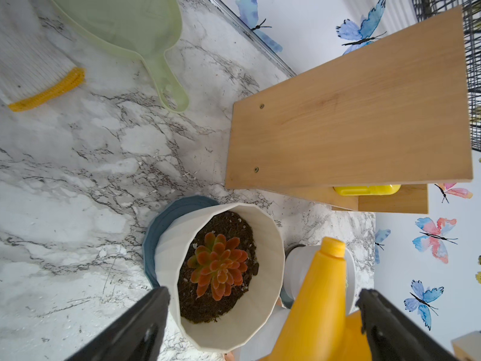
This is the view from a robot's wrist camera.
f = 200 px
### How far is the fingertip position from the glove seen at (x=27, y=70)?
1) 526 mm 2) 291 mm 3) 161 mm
2

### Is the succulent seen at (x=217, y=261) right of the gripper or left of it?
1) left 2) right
1

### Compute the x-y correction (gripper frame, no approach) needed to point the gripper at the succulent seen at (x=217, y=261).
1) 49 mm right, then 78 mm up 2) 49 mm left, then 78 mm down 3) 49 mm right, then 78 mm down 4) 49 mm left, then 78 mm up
2

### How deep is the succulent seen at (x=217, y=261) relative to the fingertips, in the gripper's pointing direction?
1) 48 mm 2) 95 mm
2

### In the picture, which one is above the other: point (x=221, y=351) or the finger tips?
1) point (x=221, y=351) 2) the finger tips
2

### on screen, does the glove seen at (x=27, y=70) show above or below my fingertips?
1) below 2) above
2

